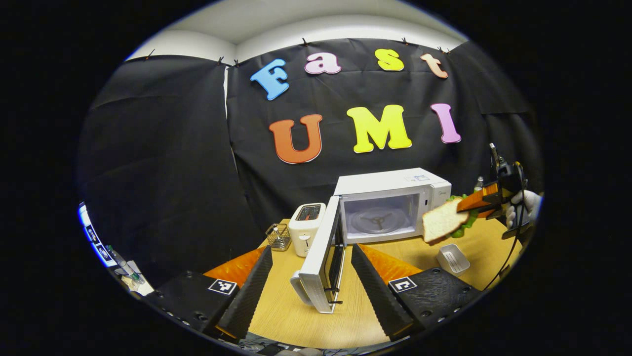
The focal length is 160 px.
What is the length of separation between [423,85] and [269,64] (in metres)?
0.99

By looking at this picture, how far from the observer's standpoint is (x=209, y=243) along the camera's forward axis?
62.6cm

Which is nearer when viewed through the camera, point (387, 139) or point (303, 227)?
point (303, 227)

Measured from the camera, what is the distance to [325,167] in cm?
83.5

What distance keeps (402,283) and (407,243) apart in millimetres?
516

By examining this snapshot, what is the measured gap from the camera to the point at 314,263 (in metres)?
0.20

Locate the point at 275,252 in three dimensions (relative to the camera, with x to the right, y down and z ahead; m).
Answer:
(-0.152, 0.321, 0.539)

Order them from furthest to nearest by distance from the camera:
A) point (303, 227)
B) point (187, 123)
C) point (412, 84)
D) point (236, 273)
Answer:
point (412, 84) → point (187, 123) → point (303, 227) → point (236, 273)

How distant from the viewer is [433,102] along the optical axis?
0.64 meters

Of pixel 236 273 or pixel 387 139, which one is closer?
pixel 236 273

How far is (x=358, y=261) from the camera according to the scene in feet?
0.40

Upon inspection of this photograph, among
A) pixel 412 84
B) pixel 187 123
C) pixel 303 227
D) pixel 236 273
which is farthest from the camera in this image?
pixel 412 84

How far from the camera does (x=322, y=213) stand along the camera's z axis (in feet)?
1.75

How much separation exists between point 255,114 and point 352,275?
3.206 feet

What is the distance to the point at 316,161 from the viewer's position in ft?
2.73

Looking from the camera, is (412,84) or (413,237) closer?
(413,237)

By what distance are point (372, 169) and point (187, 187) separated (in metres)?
0.95

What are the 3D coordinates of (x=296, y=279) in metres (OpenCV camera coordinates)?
(-0.029, 0.178, 0.203)

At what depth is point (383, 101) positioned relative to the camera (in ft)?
2.40

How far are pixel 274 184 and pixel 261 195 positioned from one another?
4.70 inches

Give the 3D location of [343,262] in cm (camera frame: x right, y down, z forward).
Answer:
(9.5, 30.2, 44.1)

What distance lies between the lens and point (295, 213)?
0.57 meters

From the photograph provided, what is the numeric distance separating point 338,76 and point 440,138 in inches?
28.42
